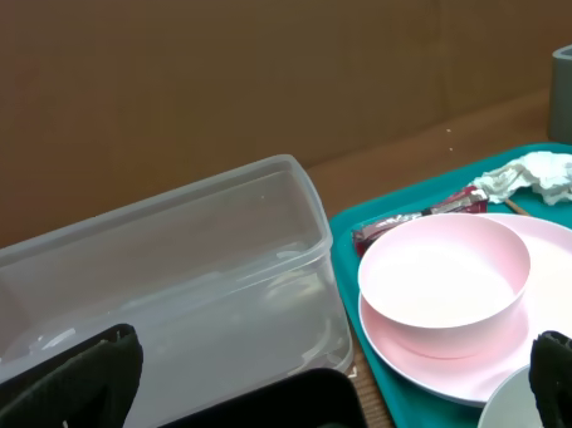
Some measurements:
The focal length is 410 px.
Is the plates near (563,295) to your left, gripper-wise? (Y/N)
N.
Sideways distance, fingertips to the tissue near (544,177)? [m] Roughly is fine.
0.20 metres to the right.
Which is closer to the manipulator's fingertips, the wrapper near (459,202) or the tub near (161,290)?
The wrapper.
how far forward along the tool axis is the tissue near (544,177) relative to the finger tips
[m] Roughly is fine.
0.29 metres.
how far forward must the claw go to be level with the plates near (563,295)
[m] Roughly is fine.
0.16 metres.
